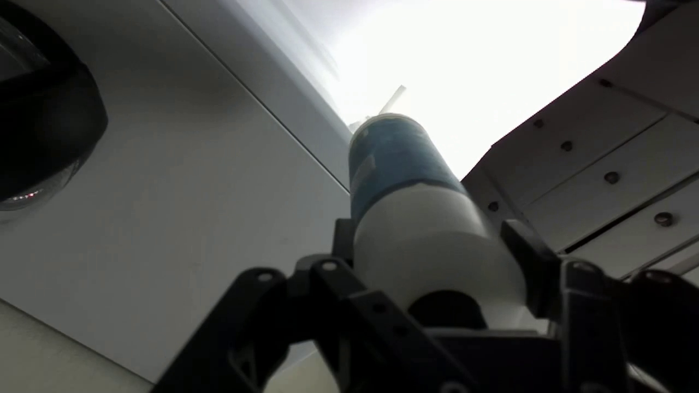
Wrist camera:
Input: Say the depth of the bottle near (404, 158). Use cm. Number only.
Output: 18.0
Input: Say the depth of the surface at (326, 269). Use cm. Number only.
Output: 12.1
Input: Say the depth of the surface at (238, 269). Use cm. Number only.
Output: 41.0
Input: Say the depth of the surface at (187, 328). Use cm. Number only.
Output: 44.9
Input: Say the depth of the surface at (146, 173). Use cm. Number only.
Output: 35.1
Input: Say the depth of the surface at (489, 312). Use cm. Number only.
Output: 13.2
